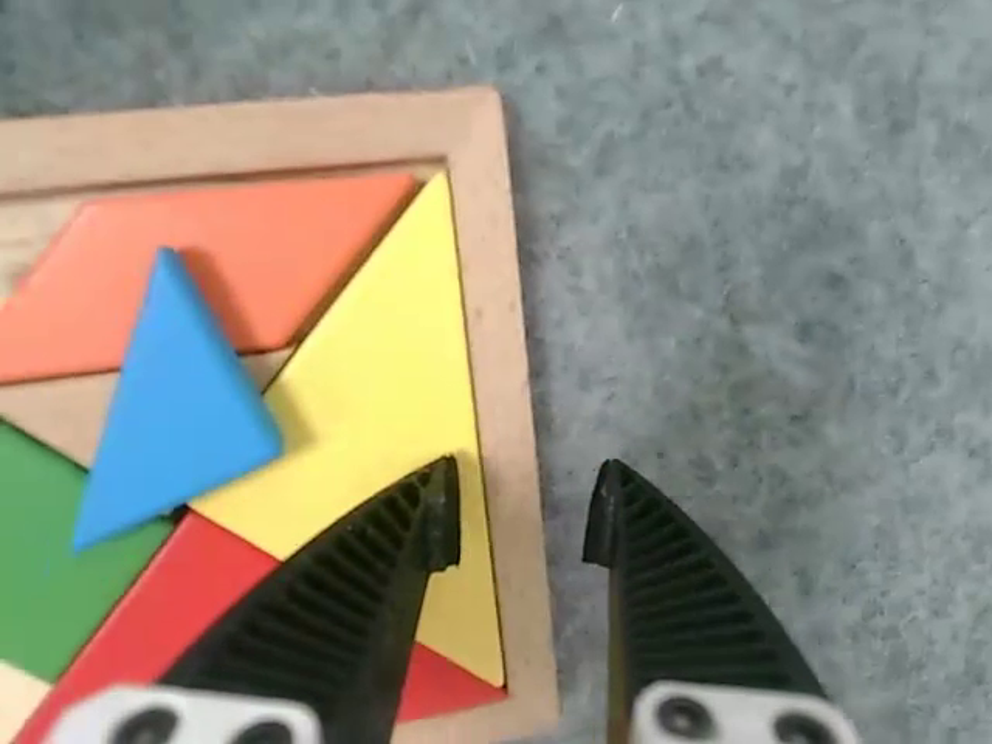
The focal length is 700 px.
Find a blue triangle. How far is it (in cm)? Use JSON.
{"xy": [171, 409], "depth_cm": 10.5}
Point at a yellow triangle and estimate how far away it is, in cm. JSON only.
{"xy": [388, 396], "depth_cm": 11.7}
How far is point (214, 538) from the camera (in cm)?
11.6
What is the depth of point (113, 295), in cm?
10.3
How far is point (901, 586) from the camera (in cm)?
15.9
